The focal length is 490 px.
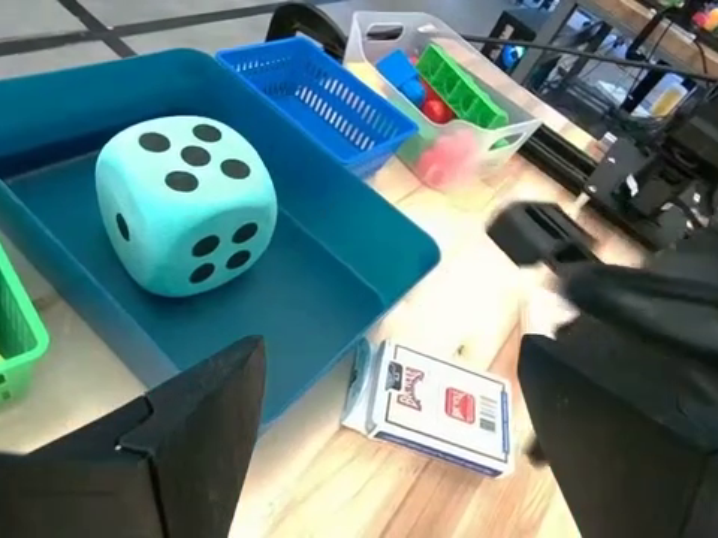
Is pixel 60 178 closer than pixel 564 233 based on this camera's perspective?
No

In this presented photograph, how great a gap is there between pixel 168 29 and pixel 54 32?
0.46m

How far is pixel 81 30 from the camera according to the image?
1.90 meters

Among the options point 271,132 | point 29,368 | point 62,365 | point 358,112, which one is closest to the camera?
point 29,368

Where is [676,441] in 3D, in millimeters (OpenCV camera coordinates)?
(41, 22, 62)

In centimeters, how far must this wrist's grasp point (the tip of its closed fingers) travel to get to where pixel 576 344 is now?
11.7

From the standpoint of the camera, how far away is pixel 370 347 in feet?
1.05

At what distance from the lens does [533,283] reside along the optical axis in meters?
0.45

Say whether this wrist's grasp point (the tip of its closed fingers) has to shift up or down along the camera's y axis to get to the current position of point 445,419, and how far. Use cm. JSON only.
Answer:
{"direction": "down", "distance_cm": 7.2}

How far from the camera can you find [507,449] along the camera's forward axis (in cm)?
29.9

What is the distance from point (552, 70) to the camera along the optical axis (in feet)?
8.92

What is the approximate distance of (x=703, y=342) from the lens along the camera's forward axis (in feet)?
0.44

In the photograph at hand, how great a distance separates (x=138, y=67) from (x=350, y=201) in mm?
178

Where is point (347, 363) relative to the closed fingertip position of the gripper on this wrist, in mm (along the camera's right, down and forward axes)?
(-17, 43, 211)

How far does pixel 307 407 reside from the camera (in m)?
0.29

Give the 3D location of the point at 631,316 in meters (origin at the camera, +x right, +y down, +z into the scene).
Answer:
(0.083, 0.014, 0.147)

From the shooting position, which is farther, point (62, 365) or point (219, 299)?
point (219, 299)

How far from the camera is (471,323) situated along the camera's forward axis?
0.39 metres

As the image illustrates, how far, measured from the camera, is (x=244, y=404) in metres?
0.09

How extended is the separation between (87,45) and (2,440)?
2.07m

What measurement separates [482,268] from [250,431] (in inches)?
14.50

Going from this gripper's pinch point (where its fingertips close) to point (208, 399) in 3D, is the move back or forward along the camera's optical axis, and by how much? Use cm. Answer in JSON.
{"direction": "back", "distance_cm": 3.6}

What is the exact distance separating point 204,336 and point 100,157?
11.7 centimetres

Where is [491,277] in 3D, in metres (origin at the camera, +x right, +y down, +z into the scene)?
(0.117, 0.007, 0.430)

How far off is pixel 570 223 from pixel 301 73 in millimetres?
340

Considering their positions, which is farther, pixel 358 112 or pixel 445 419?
pixel 358 112

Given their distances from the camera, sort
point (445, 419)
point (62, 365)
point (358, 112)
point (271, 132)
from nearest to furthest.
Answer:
point (62, 365) < point (445, 419) < point (271, 132) < point (358, 112)
